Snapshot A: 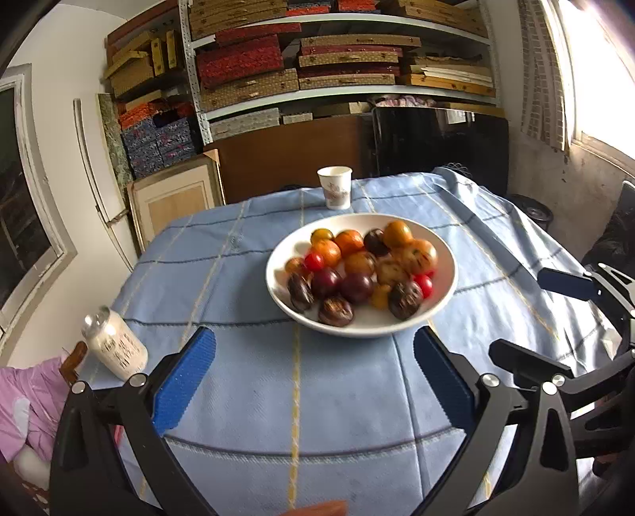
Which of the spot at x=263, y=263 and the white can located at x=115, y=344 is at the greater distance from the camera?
The spot at x=263, y=263.
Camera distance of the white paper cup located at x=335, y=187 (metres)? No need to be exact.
0.50 m.
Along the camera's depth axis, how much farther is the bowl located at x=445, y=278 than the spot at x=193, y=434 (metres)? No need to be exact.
0.10 m.
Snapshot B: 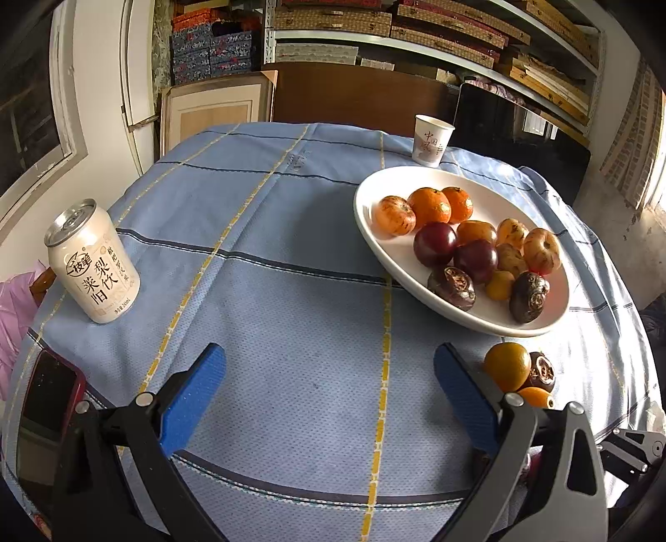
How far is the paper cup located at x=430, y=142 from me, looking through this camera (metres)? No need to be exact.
0.37 m.
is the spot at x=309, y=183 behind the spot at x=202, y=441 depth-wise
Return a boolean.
True
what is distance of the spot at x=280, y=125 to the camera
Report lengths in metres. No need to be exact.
0.50 m.
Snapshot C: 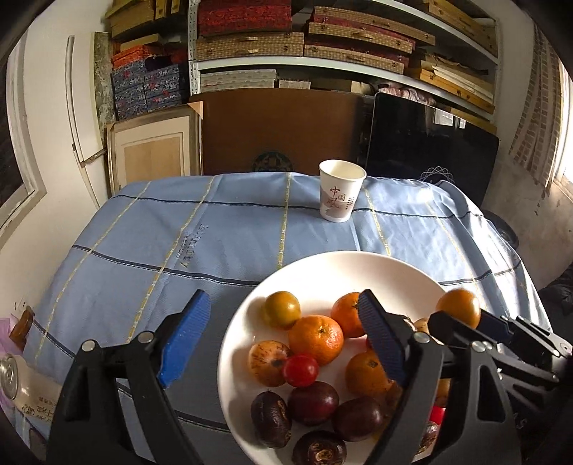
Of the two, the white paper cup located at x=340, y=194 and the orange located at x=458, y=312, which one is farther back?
The white paper cup.
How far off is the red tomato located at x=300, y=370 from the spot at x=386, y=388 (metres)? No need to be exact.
0.07 m.
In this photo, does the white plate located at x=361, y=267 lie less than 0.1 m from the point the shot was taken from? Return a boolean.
False
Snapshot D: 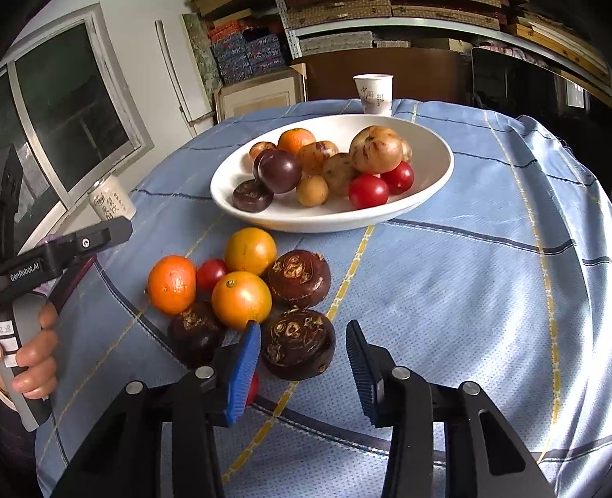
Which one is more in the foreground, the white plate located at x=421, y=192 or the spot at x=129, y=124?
The white plate located at x=421, y=192.
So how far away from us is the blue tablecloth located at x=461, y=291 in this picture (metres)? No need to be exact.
0.14 m.
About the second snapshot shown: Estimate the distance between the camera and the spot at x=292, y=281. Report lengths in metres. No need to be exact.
0.21 m.
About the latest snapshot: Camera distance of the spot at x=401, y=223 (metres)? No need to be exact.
0.19 m.
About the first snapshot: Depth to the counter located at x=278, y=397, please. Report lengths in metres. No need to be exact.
0.22 m.
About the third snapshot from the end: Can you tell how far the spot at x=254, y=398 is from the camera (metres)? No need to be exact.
0.14 m.
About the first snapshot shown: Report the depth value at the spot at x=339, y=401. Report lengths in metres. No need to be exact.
0.21 m.
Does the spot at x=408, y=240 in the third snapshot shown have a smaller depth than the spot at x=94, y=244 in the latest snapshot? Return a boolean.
False
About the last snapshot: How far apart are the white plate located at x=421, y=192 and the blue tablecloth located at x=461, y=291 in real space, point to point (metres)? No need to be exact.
0.07 m.
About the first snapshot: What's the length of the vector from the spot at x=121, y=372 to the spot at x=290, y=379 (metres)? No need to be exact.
0.23 m.
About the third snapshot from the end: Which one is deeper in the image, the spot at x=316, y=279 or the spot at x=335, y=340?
The spot at x=316, y=279.
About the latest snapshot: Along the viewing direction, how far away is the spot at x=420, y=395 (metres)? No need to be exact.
0.06 m.
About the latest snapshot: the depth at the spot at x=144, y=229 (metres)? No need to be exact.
0.30 m.
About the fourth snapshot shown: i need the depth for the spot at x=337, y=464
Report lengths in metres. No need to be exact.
0.08 m.
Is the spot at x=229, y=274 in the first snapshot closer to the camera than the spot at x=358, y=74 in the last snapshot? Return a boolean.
True
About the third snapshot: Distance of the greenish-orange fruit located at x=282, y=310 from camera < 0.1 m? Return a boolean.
False
